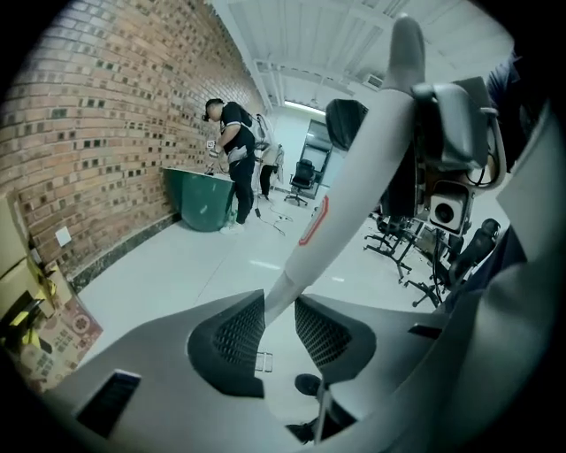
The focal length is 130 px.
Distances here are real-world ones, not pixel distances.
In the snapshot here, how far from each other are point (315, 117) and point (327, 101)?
76.4cm

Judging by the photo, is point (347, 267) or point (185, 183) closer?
point (185, 183)

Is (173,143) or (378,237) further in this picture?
(378,237)

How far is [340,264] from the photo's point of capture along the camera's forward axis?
1.404 meters

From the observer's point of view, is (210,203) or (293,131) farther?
(293,131)

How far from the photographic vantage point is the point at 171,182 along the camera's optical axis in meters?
0.889

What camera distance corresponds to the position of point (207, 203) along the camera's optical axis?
1.085 m

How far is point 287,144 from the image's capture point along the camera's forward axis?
3.718 metres

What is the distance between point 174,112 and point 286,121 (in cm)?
350.6

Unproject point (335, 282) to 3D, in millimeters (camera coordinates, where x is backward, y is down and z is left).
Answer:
(-1115, 582, -544)

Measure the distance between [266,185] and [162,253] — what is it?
2.631 m

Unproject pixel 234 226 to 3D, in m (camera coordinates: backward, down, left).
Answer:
(-1.494, 0.077, 0.486)

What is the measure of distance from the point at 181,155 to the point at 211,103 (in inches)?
25.72

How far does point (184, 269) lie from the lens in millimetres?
841

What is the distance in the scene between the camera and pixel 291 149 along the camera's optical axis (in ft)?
12.371

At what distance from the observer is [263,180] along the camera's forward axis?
122.49 inches
